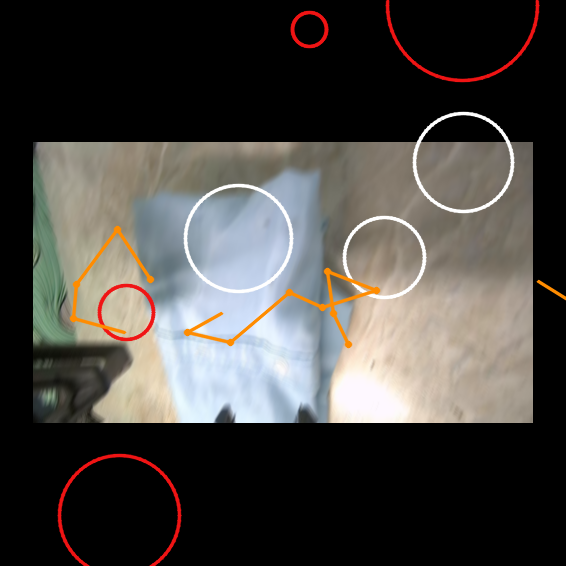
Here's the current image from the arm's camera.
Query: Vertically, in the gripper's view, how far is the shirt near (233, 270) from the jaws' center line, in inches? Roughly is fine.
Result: up 2
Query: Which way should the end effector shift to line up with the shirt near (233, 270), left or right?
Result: left
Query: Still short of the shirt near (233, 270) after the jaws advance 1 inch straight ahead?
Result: yes
